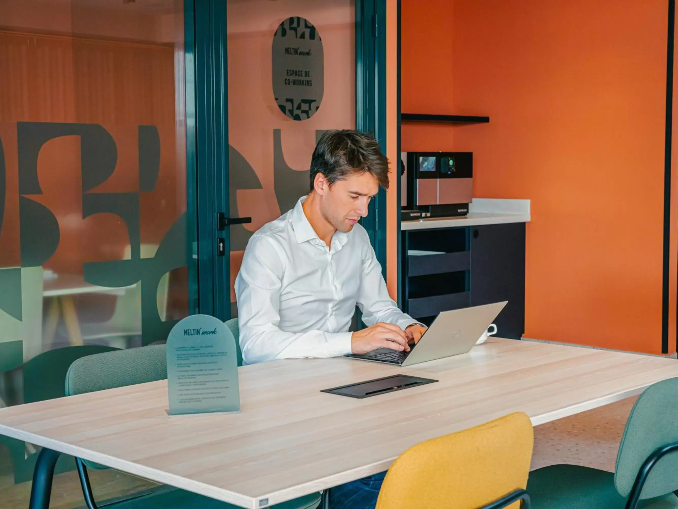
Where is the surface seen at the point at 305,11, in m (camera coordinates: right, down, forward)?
(-0.14, -0.99, 3.59)

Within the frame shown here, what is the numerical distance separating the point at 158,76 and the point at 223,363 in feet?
5.60

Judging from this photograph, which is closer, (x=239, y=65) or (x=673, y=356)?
(x=239, y=65)

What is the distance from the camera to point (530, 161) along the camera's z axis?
18.0ft

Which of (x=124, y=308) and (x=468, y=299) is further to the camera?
(x=468, y=299)

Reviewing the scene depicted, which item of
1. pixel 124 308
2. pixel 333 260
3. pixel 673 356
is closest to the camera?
pixel 333 260

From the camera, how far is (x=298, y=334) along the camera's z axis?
2.21 metres

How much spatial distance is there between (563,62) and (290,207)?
98.9 inches

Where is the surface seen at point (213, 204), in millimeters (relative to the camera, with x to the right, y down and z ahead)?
(-463, -182, 3239)

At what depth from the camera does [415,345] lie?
2134 millimetres

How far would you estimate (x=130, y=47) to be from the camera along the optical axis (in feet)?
9.94

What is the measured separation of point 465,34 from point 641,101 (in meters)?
1.34

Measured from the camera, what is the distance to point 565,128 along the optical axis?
5.30 meters

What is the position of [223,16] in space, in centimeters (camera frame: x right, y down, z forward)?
(-43, -87, 324)

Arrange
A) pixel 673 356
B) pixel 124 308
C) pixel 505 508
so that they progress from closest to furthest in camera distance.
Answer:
pixel 505 508
pixel 124 308
pixel 673 356

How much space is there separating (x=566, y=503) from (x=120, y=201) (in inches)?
72.2

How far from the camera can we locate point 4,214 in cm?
274

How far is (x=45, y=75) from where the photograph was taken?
9.23 ft

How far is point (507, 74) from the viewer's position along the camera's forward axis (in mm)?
5567

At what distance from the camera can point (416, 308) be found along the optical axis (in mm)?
4689

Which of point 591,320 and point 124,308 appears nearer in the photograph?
point 124,308

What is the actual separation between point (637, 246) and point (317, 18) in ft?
7.97

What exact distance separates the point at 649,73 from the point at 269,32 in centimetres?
249
